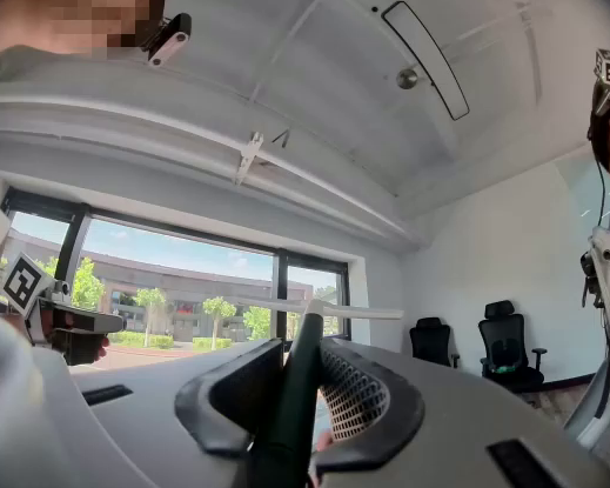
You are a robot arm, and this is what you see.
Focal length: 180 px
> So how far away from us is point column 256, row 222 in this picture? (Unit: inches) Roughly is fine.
Roughly 52 inches from the viewpoint.
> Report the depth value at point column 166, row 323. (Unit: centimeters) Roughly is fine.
It's roughly 103 centimeters from the lens.
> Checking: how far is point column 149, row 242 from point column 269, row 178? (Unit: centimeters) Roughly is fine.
About 105 centimeters apart.
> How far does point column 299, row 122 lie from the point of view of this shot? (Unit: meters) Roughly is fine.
It's about 1.89 meters away.
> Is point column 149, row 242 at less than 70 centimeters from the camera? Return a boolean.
False
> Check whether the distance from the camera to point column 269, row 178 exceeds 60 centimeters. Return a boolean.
True
